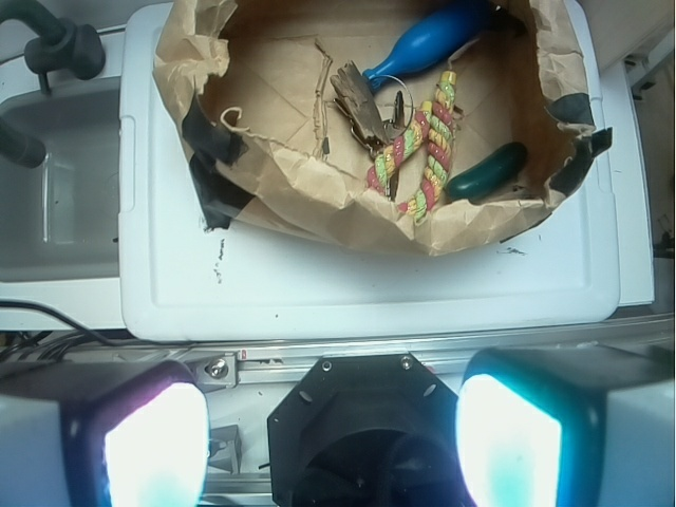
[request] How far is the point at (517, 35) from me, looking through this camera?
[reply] About 10.0 inches
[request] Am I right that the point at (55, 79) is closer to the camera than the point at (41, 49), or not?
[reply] No
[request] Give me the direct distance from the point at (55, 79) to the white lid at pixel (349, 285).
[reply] About 13.0 inches
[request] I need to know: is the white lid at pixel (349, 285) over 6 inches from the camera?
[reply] Yes
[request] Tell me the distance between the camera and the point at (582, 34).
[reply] About 11.0 inches
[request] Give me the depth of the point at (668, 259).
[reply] About 10.7 inches
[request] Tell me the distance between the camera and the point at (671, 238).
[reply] About 10.7 inches
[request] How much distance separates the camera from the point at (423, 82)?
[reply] About 11.2 inches
